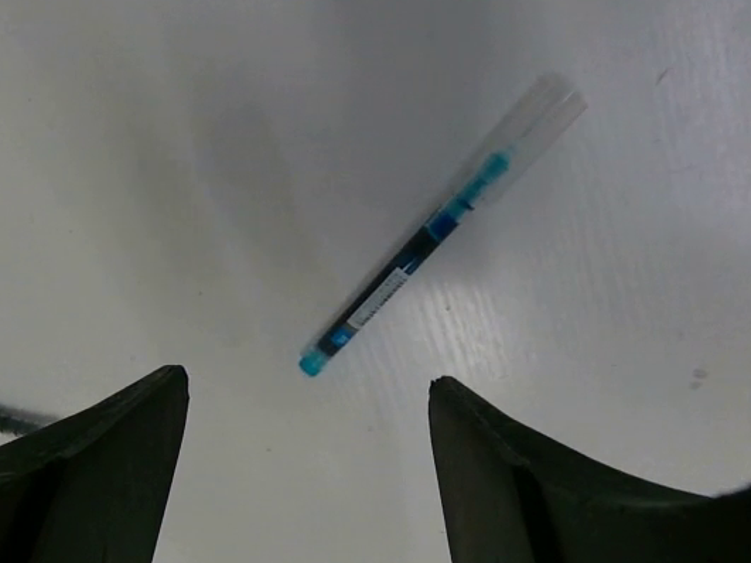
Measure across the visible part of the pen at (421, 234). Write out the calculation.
True size ≈ 13.9 cm
Opposite edges: (303, 353), (571, 85)
Size in the image = √((571 - 303)² + (353 - 85)²) = 379 px
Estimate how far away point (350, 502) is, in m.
0.260
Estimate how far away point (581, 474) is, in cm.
8.1
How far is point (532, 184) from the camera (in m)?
0.197
